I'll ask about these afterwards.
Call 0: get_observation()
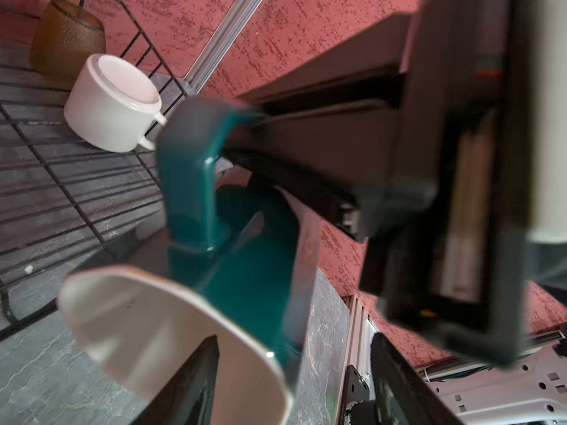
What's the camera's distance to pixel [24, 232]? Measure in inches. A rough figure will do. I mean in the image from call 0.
10
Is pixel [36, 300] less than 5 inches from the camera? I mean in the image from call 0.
no
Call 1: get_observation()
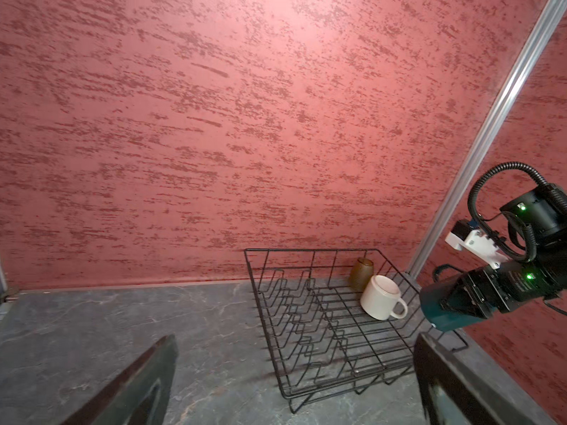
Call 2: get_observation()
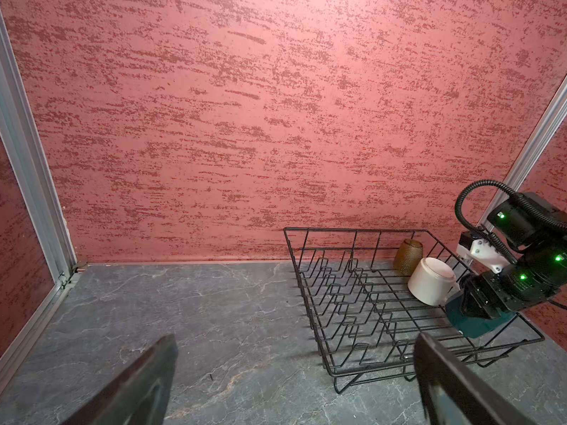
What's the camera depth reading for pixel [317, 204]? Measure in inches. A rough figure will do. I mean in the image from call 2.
25
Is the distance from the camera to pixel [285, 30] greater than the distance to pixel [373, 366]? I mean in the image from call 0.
yes
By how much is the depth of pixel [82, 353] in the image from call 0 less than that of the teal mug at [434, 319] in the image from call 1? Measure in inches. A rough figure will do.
8
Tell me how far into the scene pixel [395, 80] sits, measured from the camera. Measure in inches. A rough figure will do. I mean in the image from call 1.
22
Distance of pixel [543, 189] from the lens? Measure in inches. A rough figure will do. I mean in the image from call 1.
12
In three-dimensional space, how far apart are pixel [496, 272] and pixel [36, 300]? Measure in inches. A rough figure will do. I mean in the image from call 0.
13
